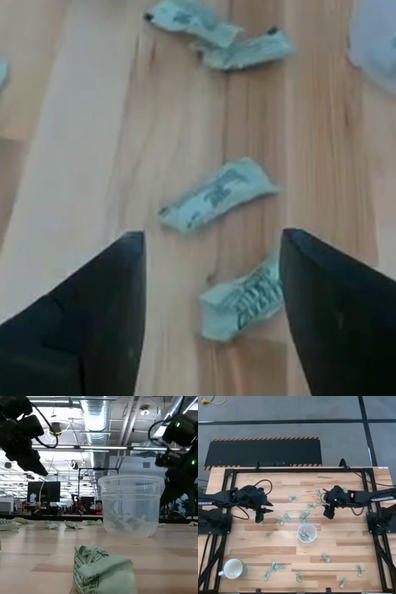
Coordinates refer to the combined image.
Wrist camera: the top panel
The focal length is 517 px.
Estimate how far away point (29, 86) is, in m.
0.280
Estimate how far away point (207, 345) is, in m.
0.220
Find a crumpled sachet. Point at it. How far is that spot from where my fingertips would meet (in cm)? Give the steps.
Where the fingertips would meet: pixel (220, 254), depth ≈ 11.0 cm
Crumpled sachet: pixel (240, 301), depth ≈ 21.9 cm
Forward = object depth - fingertip depth = 21.9 - 11.0 = 10.9 cm
Right of the fingertips ≈ 1.9 cm
Down from the fingertips ≈ 3.9 cm
Distance = √(forward² + right² + down²) = √(10.9² + 1.9² + 3.9²) = 11.7 cm
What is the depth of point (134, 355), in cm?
8.8
